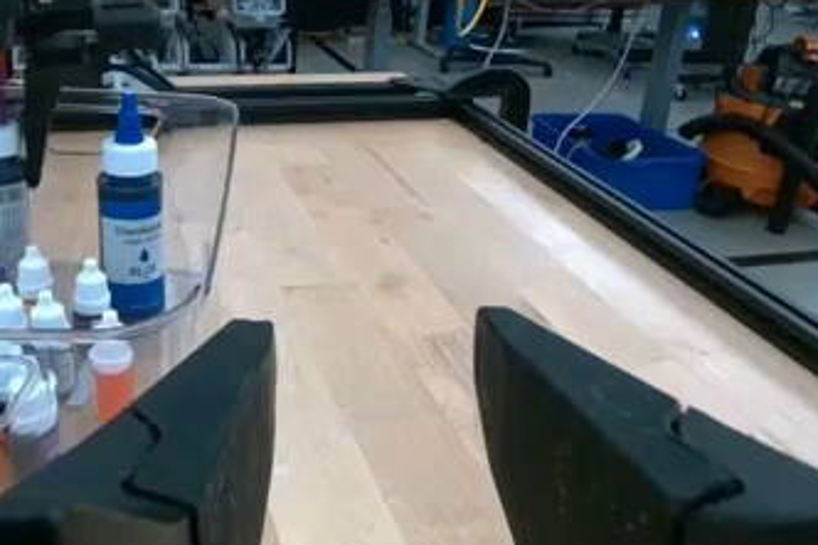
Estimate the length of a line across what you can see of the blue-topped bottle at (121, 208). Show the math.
True span ~ 2.8 cm
Edge pixels: (98, 210), (162, 206)
Apparent span = sqrt((162 - 98)**2 + (210 - 206)**2) = 64 px
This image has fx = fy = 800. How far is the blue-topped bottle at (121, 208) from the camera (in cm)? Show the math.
Depth = focal length * true span / apparent span = 800 * 2.8 / 64 = 35.0 cm
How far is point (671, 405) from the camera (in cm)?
7.6
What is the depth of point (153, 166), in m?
0.35
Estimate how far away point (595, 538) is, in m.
0.07
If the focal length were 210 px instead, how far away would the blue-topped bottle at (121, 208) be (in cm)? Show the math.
Depth = focal length * true span / apparent span = 210 * 2.8 / 64 = 9.2 cm
